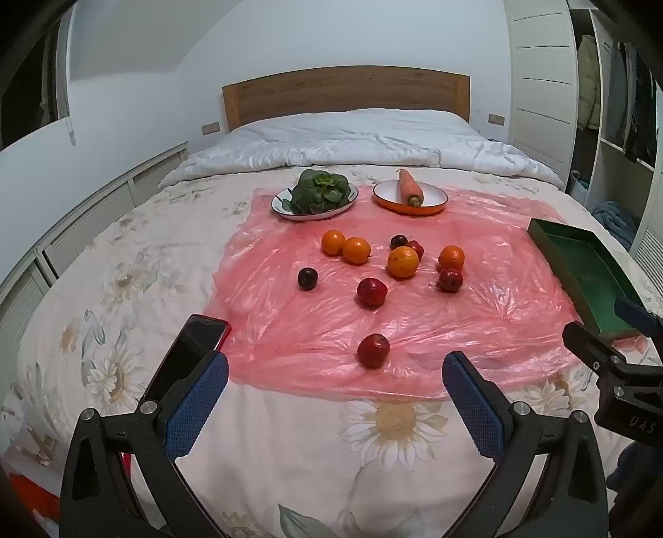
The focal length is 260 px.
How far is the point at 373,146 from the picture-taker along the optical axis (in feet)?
2.786

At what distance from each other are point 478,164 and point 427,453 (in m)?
0.905

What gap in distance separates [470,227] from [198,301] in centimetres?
48.4

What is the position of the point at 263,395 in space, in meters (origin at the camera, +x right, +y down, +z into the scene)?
(-0.069, 0.115, 0.227)

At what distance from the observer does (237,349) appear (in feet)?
0.886

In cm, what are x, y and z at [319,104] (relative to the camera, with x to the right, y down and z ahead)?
(-9.2, -123.7, 148.6)

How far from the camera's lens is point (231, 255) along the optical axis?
1.320 feet

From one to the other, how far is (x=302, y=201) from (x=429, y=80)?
5.537ft

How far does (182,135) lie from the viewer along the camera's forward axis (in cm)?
159.2

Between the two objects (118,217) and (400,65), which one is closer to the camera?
(118,217)

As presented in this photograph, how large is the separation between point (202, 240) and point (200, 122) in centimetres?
184.4

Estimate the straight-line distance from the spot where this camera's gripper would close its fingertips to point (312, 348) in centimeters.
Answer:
14.2

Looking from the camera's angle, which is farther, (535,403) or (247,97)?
(247,97)

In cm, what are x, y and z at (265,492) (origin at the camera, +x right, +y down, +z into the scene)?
(-5.7, 18.2, 15.4)

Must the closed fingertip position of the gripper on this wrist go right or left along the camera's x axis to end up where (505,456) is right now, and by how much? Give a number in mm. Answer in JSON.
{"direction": "right", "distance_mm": 47}

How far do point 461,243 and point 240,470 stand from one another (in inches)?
17.28

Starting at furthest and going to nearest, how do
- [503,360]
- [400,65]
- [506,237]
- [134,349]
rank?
[400,65]
[506,237]
[134,349]
[503,360]

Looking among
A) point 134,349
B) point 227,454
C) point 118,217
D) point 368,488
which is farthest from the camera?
point 118,217

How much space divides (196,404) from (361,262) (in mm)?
318

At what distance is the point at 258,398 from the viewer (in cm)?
22.5

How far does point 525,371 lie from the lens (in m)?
0.204

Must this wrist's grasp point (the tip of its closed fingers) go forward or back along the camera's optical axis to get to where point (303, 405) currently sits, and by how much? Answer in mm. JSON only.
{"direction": "forward", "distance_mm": 87}

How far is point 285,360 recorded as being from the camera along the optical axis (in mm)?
256

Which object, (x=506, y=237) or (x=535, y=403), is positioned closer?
(x=535, y=403)

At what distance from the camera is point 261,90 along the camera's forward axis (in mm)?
1425

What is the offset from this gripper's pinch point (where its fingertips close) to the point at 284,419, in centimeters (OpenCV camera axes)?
(-4.5, 9.5, 7.8)

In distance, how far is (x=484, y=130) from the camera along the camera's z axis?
5.096 ft
